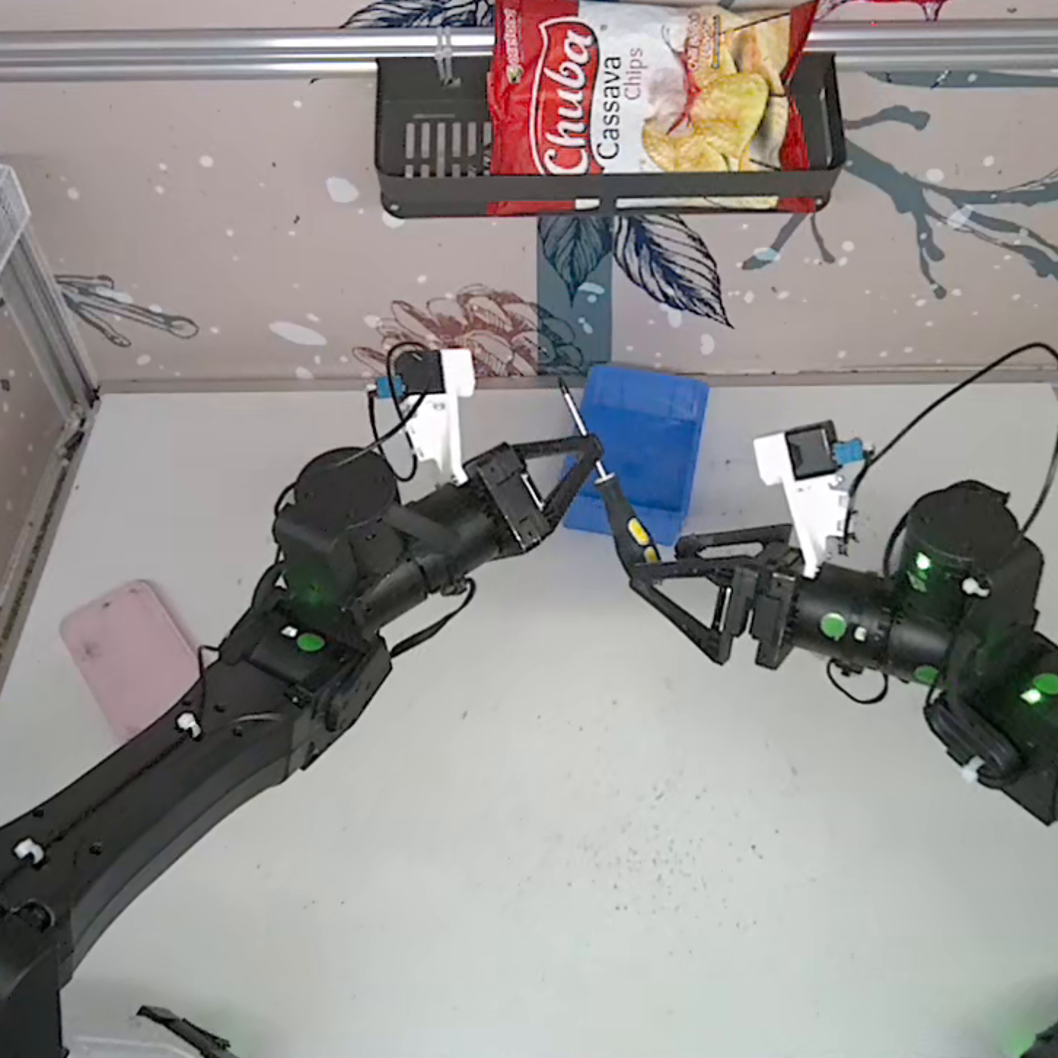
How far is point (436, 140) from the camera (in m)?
0.960
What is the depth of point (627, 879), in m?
0.869
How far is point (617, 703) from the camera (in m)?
0.968
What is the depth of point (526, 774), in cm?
92.5
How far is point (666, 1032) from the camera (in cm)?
80.5
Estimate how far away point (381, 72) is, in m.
0.921
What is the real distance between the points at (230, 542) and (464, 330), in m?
0.357
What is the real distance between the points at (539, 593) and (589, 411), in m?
0.508
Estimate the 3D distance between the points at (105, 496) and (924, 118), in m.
0.933
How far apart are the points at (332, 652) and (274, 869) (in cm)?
36.5
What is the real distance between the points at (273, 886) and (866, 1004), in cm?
47.7
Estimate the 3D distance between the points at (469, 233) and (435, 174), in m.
0.195
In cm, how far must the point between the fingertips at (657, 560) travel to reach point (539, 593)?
9.0
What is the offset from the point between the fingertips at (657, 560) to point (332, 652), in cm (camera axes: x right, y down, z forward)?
-20.0, 4.4, -10.5
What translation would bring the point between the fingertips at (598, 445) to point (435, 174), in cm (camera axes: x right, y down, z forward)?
-13.2, -24.8, 22.4
